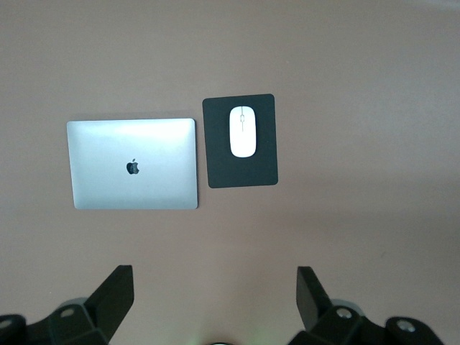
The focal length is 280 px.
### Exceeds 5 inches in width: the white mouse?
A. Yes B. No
B.

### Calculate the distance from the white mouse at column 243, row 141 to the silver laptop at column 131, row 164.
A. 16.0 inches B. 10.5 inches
B.

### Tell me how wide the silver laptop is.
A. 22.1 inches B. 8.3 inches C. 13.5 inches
B.

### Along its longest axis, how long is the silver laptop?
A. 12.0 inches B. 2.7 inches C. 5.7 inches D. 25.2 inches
A.

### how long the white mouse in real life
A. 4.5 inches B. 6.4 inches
A.

